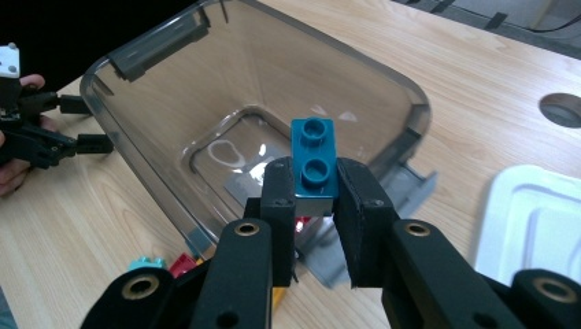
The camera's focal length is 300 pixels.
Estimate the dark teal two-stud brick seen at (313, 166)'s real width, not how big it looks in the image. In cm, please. 1.6 centimetres
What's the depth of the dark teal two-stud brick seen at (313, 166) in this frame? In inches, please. 4.1 inches
